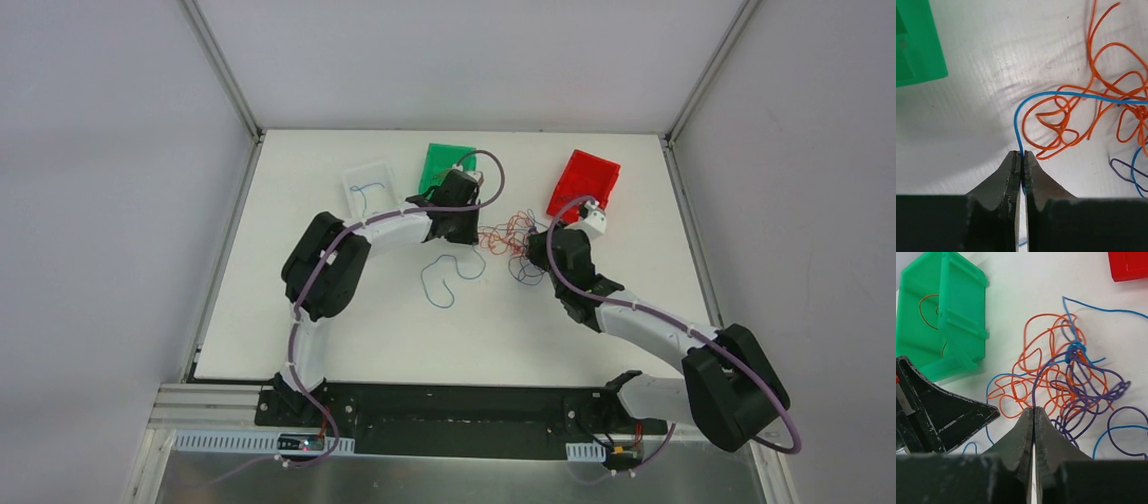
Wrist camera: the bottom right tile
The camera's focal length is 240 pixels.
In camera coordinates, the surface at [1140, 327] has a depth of 9 inches.
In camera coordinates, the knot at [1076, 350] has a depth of 10 inches.
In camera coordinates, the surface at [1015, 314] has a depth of 13 inches.
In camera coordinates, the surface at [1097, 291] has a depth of 10 inches.
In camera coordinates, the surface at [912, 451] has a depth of 8 inches.
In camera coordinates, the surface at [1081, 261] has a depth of 11 inches.
